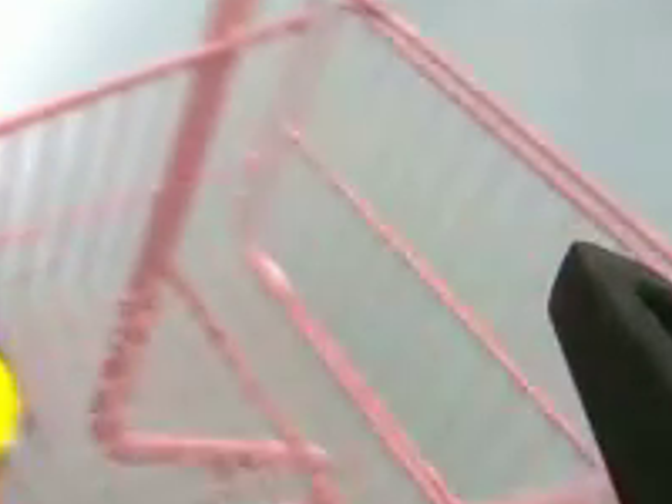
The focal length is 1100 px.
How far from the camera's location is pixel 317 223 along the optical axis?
1.768m

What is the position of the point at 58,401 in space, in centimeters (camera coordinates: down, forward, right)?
(19.0, 135.8, -34.4)

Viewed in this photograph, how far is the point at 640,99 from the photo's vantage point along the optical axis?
7.367ft

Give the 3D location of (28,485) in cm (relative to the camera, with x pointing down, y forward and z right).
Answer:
(28.1, 126.7, -35.9)

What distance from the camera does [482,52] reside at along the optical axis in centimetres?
229.2

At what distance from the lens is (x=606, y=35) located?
2.397m

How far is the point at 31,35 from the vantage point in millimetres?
2175

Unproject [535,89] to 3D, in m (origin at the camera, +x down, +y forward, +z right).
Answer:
(-0.293, 2.215, 0.347)

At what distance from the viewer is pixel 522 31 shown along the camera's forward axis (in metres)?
2.372

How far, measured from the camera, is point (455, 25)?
2363 millimetres

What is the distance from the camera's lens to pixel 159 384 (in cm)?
147.1

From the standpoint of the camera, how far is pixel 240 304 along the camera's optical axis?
62.64 inches
